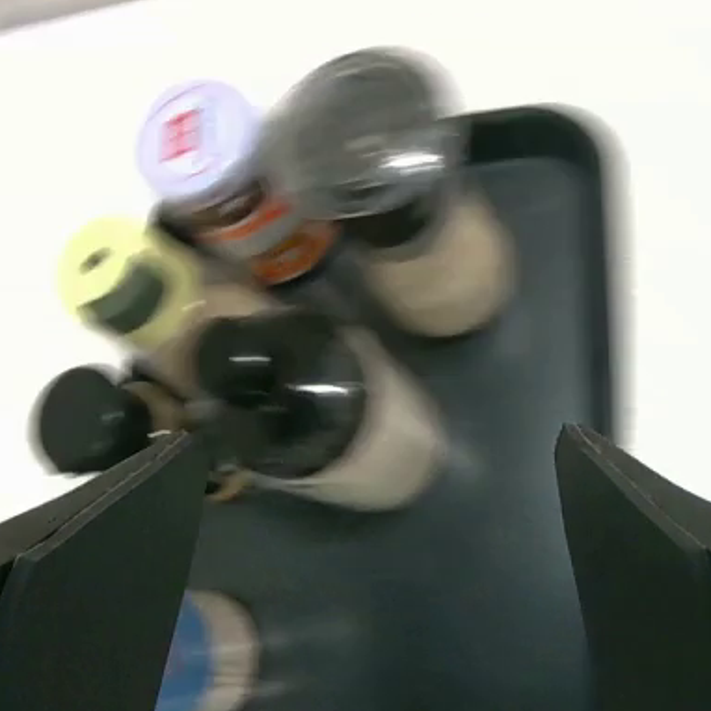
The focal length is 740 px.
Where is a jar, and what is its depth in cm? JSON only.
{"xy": [200, 138], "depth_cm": 30.3}
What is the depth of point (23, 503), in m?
0.388
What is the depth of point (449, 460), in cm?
32.9
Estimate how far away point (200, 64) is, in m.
0.451
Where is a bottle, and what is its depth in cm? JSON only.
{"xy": [365, 147], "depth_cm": 23.1}
